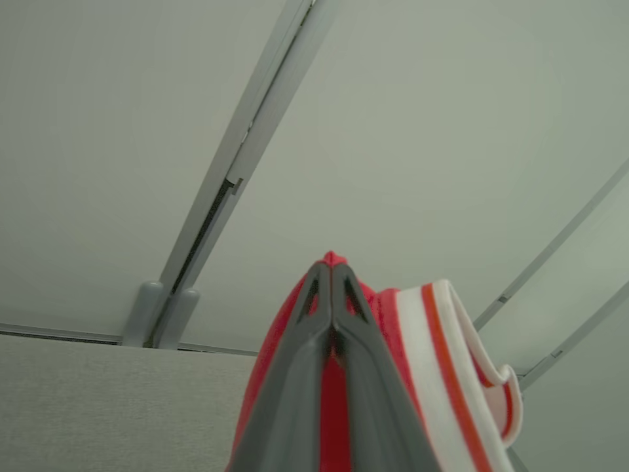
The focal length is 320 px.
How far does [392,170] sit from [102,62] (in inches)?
19.82

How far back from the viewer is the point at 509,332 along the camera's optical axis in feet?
3.949

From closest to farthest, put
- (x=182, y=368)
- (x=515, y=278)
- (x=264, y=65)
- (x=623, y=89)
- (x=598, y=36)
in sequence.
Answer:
(x=182, y=368), (x=264, y=65), (x=598, y=36), (x=623, y=89), (x=515, y=278)

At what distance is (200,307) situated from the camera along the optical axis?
74.1 cm

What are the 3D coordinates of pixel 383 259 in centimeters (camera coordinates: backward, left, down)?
(-82.0, -18.1, 5.9)

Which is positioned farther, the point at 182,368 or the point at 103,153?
the point at 103,153

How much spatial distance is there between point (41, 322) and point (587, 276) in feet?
5.388

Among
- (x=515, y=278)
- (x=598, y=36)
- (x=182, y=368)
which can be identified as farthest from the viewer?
(x=515, y=278)

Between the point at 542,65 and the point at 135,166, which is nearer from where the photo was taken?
the point at 135,166

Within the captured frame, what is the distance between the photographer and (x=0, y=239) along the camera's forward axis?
1.722 ft

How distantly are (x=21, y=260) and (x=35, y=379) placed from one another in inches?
15.41

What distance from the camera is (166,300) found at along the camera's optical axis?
694mm

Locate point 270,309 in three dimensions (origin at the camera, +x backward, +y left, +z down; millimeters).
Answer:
(-804, 106, 182)

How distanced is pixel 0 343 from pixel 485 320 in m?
1.255

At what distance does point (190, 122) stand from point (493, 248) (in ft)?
2.839

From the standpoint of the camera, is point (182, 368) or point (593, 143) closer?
point (182, 368)

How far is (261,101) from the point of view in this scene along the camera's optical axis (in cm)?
53.3

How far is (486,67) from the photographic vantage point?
1.924 ft

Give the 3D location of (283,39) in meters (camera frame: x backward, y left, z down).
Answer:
(-0.483, 0.044, -0.288)

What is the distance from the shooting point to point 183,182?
0.562 meters

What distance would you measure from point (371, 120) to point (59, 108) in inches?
18.41

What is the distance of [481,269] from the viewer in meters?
0.977

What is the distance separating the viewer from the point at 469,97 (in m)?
0.616
